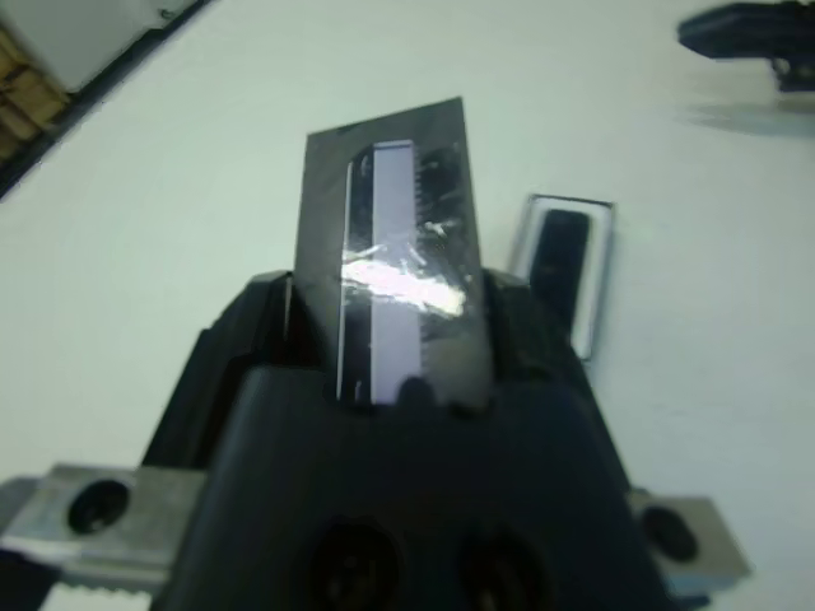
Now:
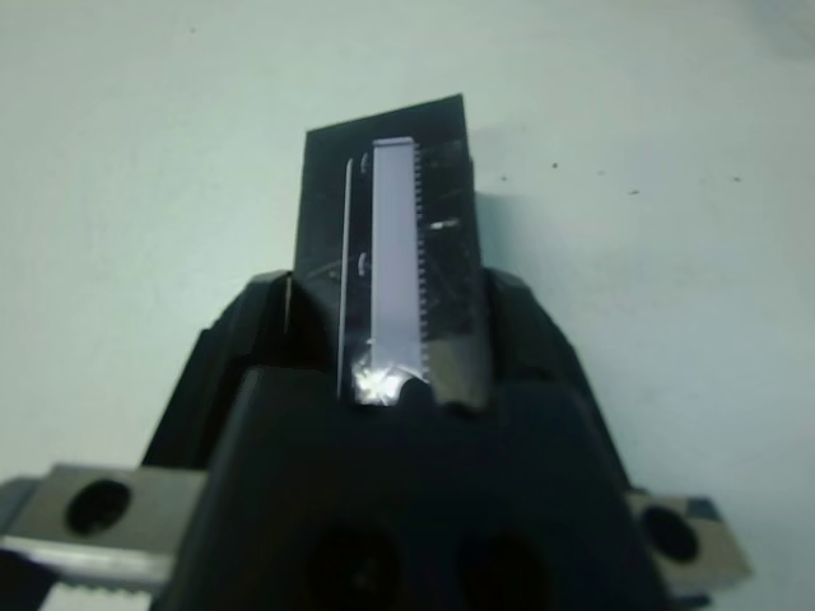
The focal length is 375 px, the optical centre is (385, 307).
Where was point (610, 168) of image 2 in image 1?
[702, 240]
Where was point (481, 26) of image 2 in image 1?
[628, 138]
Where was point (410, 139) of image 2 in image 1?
moved
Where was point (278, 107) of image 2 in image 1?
[474, 154]
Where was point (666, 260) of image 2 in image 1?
[731, 303]
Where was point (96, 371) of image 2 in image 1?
hidden
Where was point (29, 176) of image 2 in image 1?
[287, 154]
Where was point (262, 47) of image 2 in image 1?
[470, 117]
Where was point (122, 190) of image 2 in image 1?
hidden
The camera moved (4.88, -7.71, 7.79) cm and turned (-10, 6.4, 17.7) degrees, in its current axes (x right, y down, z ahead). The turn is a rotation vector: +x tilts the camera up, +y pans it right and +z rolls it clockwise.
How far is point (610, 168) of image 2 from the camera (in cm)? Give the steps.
In image 1: (702, 240)
Lens distortion: small
Corrected for the turn = (702, 240) rotated by (10, -6.4, -17.7) degrees = (611, 91)
Parallax in y = 91 - 168 = -77 px
Pixels from centre = 91 - 307 = -216 px
Depth = (focal length * move down - pixels from centre * move ahead) / parallax = (375 * (-7.71) - (-216) * 7.79) / (-77) = (-2891.25 - (-1682.64)) / (-77) = -1208.61 / (-77) = 15.7 cm
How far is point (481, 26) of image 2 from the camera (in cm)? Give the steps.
In image 1: (628, 138)
Lens distortion: small
Corrected for the turn = (628, 138) rotated by (10, -6.4, -17.7) degrees = (522, -1)
Parallax in x = 522 - 481 = 41 px
Pixels from centre = 522 - 385 = 137 px
Depth = (focal length * move right - pixels from centre * move ahead) / parallax = (375 * 4.88 - 137 * 7.79) / 41 = (1830 - 1067.23) / 41 = 762.77 / 41 = 18.6 cm
